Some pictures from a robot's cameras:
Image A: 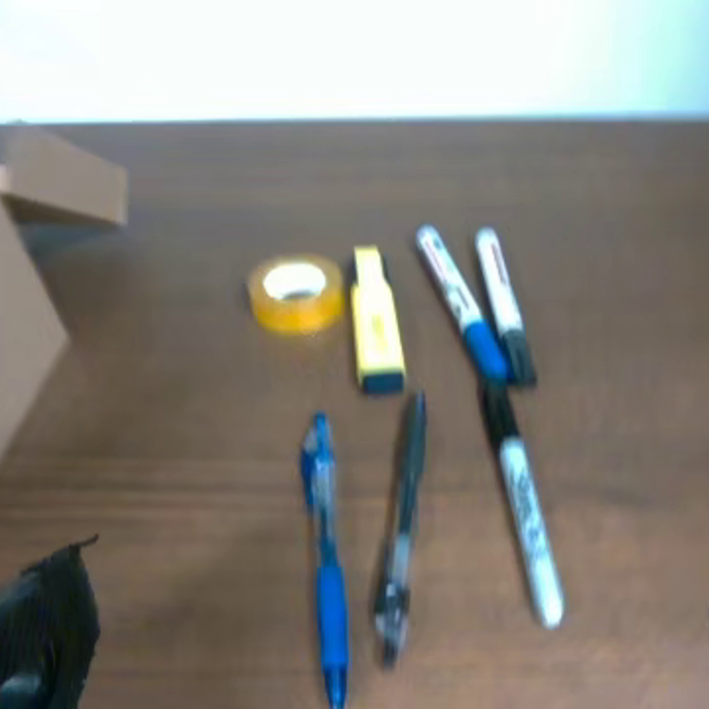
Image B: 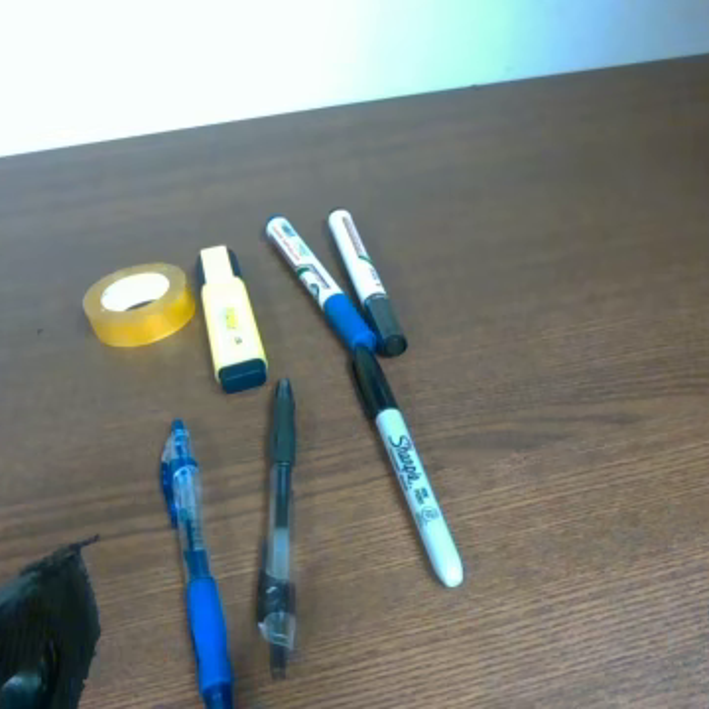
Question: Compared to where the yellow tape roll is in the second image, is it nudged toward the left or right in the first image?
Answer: Right.

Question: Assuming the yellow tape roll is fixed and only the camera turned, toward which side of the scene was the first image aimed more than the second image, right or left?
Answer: Left.

